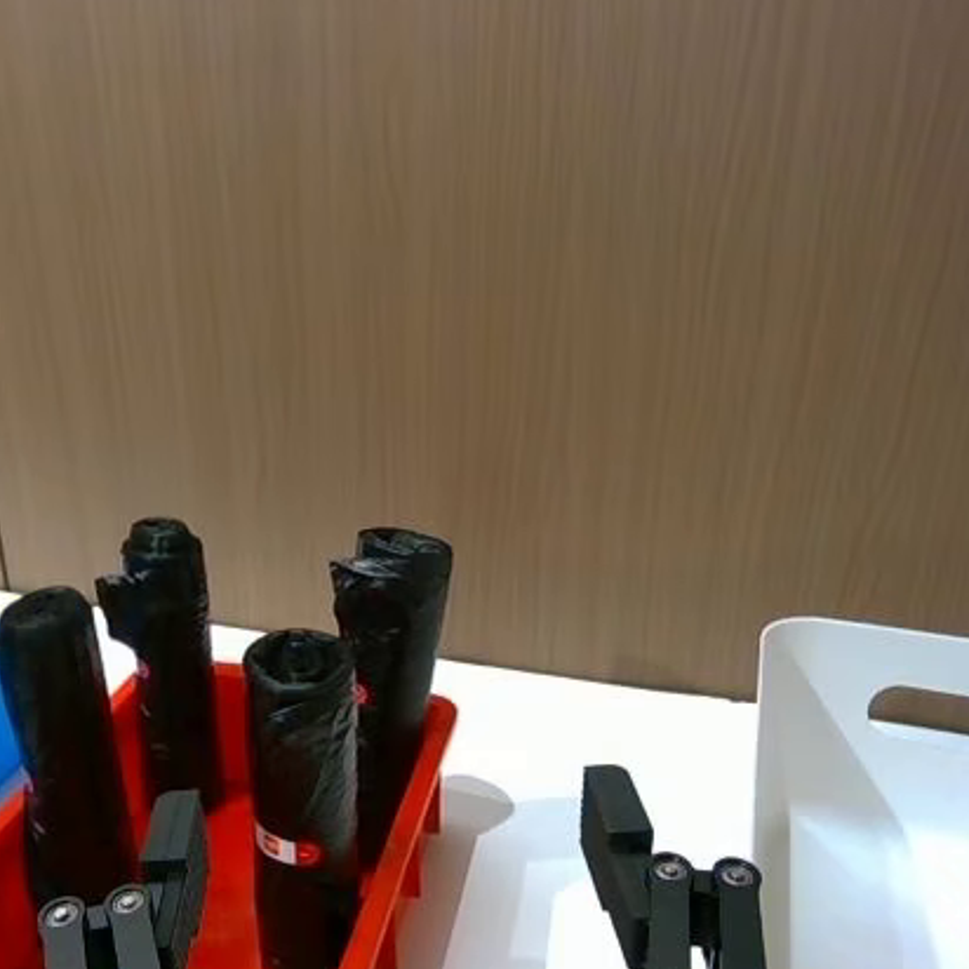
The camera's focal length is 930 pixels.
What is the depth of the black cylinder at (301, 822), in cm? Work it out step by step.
Physical size ≈ 3.7 cm
Edge pixels: (255, 824), (354, 820)
Apparent size = sqrt((354 - 255)^2 + (824 - 820)^2) = 99 px
Depth = focal length * physical size / apparent size = 930 * 3.7 / 99 = 34.8 cm
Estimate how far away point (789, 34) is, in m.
0.468
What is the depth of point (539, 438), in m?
0.585
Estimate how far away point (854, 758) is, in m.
0.469
